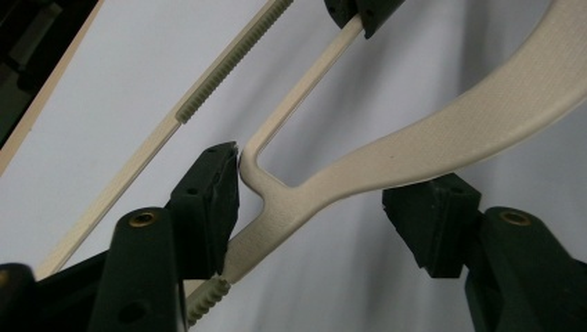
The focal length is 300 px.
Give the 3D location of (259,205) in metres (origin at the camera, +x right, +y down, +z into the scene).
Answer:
(-0.019, 0.022, 0.169)

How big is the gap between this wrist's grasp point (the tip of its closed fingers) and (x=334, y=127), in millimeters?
69

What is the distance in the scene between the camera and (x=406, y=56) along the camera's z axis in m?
0.17

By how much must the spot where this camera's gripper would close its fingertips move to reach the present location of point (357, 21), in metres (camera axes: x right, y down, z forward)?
(0.019, -0.049, 0.003)

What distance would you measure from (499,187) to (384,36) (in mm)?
110

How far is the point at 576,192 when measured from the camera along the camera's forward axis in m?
0.12

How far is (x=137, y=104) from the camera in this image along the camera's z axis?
260 mm

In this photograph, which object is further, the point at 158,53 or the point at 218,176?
the point at 158,53

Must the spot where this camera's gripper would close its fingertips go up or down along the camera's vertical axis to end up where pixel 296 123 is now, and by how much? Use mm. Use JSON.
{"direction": "up", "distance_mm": 21}

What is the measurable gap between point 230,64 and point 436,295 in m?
0.13

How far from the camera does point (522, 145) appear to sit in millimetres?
131

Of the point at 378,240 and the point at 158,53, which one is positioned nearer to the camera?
the point at 378,240

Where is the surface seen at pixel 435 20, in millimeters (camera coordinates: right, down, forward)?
(83, -86, 175)

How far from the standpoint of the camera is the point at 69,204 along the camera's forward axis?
0.793 ft

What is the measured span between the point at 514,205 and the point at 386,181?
80 millimetres

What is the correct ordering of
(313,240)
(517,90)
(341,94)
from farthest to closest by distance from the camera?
(341,94) > (313,240) > (517,90)

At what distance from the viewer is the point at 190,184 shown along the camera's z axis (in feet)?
0.26

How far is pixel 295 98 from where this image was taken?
108 millimetres

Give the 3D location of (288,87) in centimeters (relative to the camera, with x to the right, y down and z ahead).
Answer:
(-0.3, -5.2, 19.8)

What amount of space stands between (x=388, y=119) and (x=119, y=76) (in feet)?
0.87

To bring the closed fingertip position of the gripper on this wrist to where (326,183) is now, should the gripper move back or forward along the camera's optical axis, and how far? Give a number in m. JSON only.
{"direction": "back", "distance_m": 0.020}

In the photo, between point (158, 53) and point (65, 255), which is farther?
point (158, 53)

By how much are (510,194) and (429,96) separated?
0.201 ft

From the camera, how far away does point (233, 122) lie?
20.5 centimetres

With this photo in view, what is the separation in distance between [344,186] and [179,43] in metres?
0.25

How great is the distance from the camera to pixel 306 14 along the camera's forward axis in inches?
8.66

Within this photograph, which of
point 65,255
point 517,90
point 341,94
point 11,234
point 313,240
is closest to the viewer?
point 517,90
